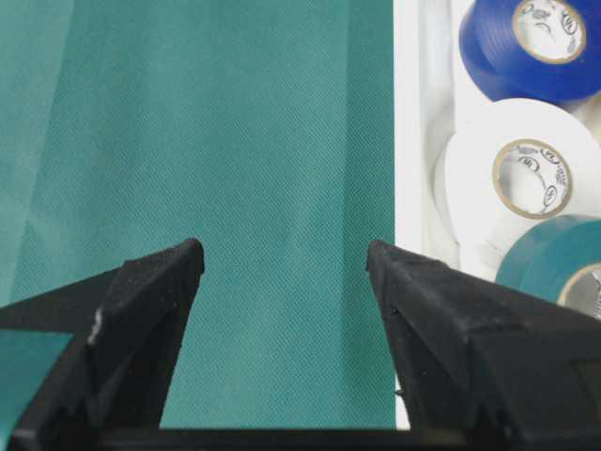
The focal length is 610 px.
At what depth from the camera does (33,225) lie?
0.25 metres

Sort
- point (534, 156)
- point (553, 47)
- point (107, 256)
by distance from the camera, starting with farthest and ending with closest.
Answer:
1. point (553, 47)
2. point (534, 156)
3. point (107, 256)

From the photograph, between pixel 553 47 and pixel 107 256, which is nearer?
pixel 107 256

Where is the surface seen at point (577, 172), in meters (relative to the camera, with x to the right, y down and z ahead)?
(0.124, -0.027, 0.268)

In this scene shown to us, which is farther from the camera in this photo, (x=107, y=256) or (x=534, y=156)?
(x=534, y=156)

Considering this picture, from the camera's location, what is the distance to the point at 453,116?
28.8 cm

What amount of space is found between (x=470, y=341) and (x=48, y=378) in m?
0.06

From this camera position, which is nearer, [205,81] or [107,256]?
[107,256]

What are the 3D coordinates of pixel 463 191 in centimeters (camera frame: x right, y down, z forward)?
(7.1, -1.9, 26.0)

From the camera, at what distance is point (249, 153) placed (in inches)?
10.73

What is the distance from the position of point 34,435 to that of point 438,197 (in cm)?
22.1

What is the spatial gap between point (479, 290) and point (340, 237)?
16.0 cm

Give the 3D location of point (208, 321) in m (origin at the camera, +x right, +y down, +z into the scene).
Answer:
(-0.037, 0.036, 0.251)

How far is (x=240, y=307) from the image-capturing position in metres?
0.26

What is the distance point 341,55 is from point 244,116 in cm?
5.7

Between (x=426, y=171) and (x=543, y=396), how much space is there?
209mm

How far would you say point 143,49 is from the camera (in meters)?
0.28

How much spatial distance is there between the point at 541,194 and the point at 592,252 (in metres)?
0.05

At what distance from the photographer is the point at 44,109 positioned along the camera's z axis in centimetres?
26.5

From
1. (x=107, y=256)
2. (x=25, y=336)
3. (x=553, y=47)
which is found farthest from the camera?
(x=553, y=47)

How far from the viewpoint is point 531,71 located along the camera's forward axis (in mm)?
277

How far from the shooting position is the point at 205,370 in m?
0.25

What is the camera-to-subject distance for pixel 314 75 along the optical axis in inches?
11.28
